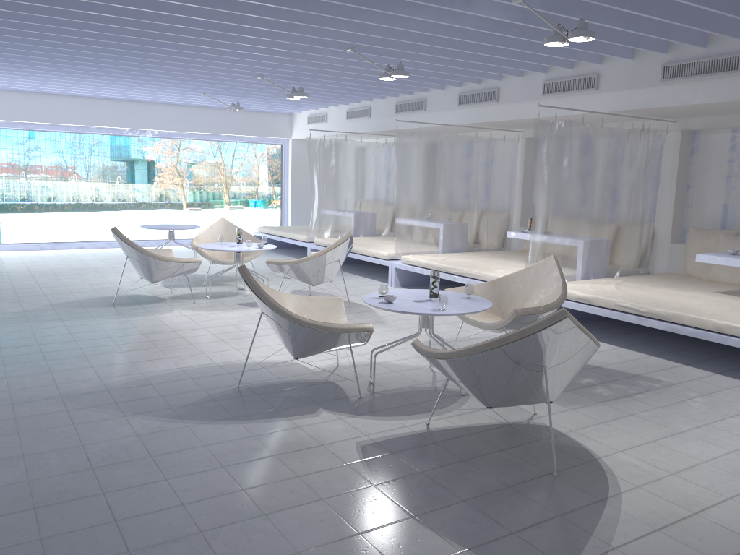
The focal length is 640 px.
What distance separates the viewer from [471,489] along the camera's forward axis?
272 centimetres

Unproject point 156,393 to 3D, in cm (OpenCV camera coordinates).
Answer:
(-126, 69, 379)

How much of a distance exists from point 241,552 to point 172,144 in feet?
38.3

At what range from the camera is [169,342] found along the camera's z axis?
4.95 meters

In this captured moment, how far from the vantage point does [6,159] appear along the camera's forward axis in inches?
444

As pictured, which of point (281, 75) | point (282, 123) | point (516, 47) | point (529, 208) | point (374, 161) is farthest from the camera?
point (282, 123)

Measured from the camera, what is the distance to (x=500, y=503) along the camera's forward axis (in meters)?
2.61

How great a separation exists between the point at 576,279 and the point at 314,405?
11.5 ft

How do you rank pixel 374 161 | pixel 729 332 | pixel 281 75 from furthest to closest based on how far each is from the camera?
pixel 374 161
pixel 281 75
pixel 729 332

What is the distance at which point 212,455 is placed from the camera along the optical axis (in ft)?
9.76

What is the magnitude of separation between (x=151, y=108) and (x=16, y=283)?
15.0 ft

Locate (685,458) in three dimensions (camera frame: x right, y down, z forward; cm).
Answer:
(152, 87, 309)

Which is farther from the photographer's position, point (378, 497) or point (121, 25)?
point (121, 25)

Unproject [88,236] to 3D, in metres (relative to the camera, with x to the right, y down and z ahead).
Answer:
(-5.35, -0.78, 12.18)

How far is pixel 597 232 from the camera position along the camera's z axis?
637 cm

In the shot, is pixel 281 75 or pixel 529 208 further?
pixel 529 208

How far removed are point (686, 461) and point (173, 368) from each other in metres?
3.09

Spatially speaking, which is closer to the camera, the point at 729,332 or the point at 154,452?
the point at 154,452

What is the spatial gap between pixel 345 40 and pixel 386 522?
430 cm

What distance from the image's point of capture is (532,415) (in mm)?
3599

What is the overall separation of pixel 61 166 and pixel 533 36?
9.56 metres

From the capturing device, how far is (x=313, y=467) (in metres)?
2.88

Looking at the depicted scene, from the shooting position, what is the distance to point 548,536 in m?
2.37
